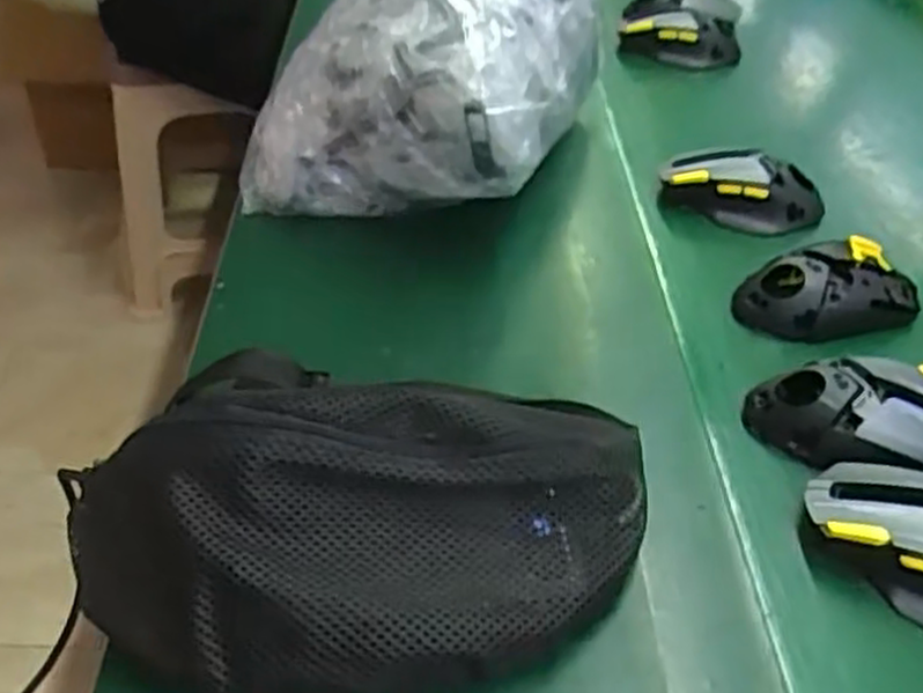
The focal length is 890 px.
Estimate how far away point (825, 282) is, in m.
0.551
